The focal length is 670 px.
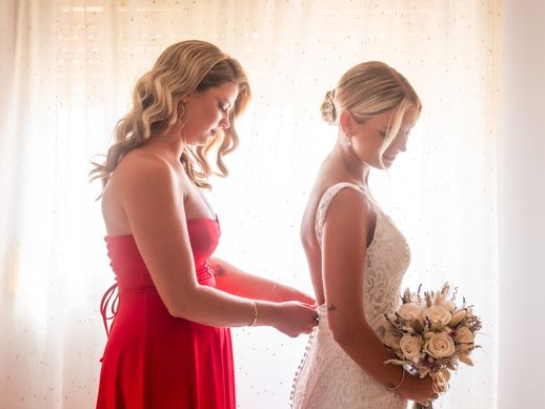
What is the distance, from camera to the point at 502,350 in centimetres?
274

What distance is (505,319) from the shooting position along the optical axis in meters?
2.74

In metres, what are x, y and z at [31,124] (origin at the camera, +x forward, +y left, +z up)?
(2.80, 1.01, 0.33)

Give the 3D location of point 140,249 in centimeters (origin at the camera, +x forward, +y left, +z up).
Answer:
(185, 37, -13)

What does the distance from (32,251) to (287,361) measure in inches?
46.1

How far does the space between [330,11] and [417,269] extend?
1.12 meters

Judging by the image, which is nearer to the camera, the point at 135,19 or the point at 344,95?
the point at 344,95

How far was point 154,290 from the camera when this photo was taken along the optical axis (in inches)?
77.1

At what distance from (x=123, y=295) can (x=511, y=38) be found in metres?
1.85

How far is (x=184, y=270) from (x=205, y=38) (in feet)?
4.15

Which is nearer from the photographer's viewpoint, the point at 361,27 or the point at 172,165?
the point at 172,165

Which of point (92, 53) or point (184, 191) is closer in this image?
point (184, 191)

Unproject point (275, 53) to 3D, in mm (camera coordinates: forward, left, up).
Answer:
(2727, -11, 617)

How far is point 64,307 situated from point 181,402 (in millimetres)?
1033

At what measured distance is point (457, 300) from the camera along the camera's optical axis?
8.98 ft

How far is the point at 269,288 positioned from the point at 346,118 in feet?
2.40

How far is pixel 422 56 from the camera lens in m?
2.70

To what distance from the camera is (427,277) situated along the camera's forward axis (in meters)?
2.70

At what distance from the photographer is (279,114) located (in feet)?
8.96

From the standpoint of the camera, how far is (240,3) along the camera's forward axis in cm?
275

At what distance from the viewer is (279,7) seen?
2.73 metres
